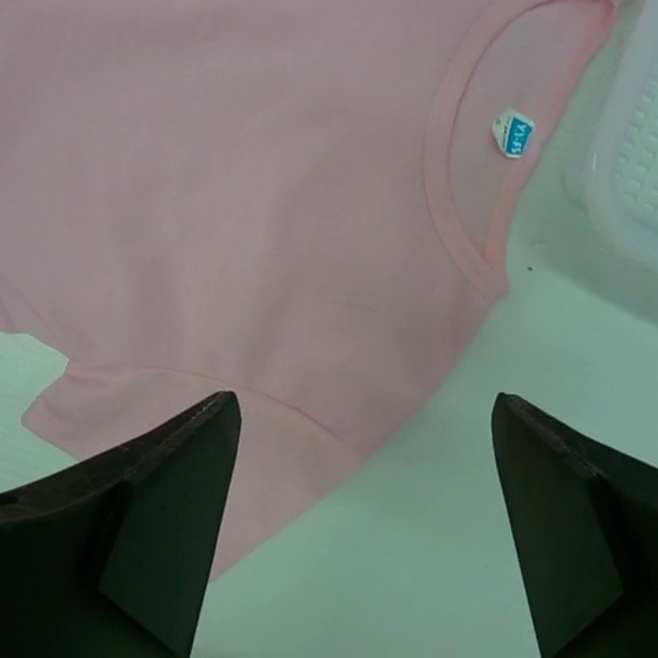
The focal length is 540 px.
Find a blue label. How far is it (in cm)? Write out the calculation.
Position in the image: (518, 133)
Edges: (502, 151), (520, 114)
Apparent size = sqrt((520 - 502)^2 + (151 - 114)^2) = 41 px
Actual size ≈ 2.3 cm
Depth = focal length * actual size / apparent size = 540 * 2.3 / 41 = 30.3 cm
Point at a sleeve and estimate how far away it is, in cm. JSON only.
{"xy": [137, 398], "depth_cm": 31.0}
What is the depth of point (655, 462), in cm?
37.0
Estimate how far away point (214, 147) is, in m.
0.289
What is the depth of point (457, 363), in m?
0.335
